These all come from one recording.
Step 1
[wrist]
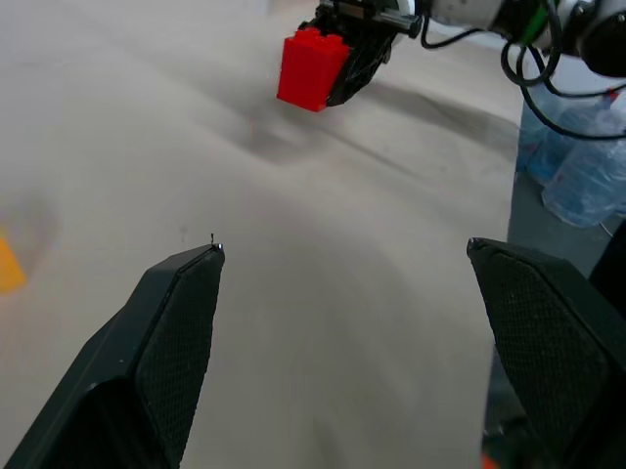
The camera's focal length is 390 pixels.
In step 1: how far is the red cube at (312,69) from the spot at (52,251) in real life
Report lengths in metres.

0.181 m.

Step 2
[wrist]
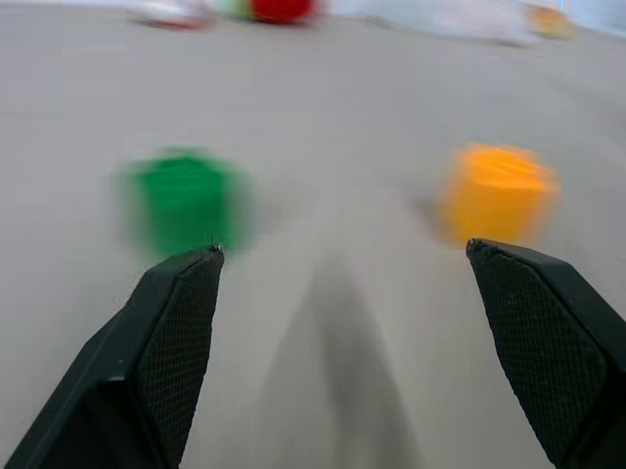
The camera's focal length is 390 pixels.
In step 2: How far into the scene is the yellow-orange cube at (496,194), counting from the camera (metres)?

0.173 m.

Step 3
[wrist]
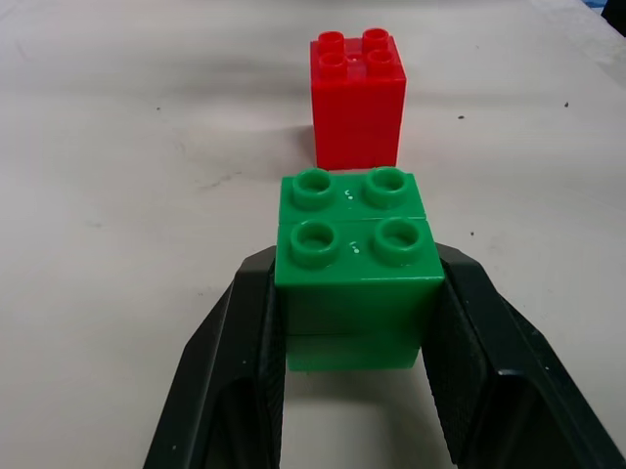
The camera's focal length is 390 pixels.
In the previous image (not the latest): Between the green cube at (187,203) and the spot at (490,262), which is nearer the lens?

The spot at (490,262).

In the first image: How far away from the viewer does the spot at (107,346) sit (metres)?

0.061 m.

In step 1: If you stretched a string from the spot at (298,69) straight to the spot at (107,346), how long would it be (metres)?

0.222 m.

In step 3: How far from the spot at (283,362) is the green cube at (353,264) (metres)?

0.028 m.

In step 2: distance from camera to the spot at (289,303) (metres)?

0.164 m.

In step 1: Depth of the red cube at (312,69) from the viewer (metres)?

0.241 m.

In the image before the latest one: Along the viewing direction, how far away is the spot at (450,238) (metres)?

0.198 m.

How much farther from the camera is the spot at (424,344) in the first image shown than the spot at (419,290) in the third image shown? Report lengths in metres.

0.119 m.

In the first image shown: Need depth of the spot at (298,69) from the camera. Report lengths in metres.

0.245 m.

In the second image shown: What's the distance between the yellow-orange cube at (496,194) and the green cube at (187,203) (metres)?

0.133 m.

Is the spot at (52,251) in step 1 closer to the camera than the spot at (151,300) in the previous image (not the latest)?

No.

